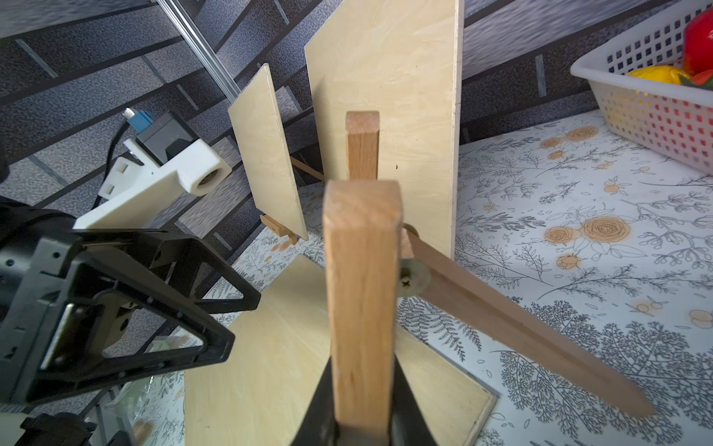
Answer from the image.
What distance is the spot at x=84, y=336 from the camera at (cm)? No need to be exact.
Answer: 12 centimetres.
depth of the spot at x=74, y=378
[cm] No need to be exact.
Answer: 12 centimetres.
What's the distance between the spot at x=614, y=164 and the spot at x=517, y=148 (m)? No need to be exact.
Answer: 0.14 metres.
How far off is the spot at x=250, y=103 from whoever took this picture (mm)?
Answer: 535 millimetres.
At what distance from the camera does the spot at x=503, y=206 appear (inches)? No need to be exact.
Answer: 15 inches.
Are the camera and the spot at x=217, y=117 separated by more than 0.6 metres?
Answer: Yes.
